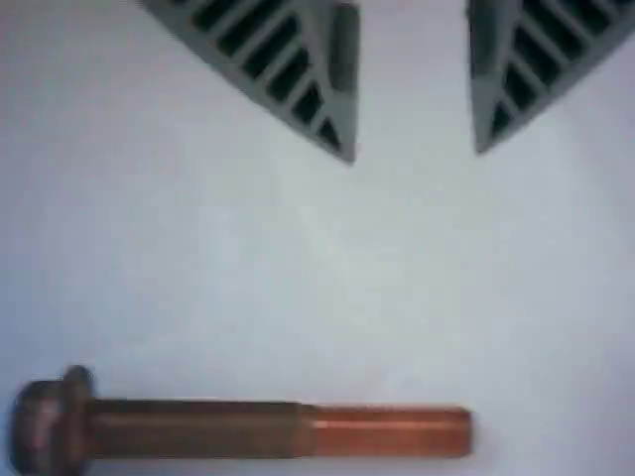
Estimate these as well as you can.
Operator: Is the spot at pixel 632,233 more than 40 centimetres from where the picture was taken? Answer in JSON.
Robot: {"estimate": false}
Operator: Find the depth of the spot at pixel 126,50. In centimetres, please. Roughly is fine. Answer in JSON.
Robot: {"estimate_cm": 16}
Operator: Quick one: depth of the spot at pixel 307,246, in centimetres? Roughly is fine. Answer in JSON.
Robot: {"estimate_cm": 20}
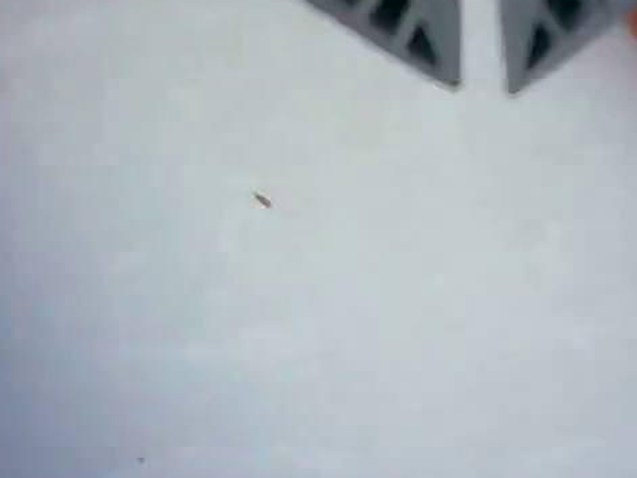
Operator: Is the spot at pixel 154,470 more than 36 centimetres from where the picture was taken? Answer in JSON.
Robot: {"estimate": false}
Operator: Find the depth of the spot at pixel 180,320. In centimetres, please. Roughly is fine. Answer in JSON.
Robot: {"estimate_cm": 16}
Operator: Quick one: depth of the spot at pixel 284,302, in centimetres? Roughly is fine. Answer in JSON.
Robot: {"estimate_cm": 17}
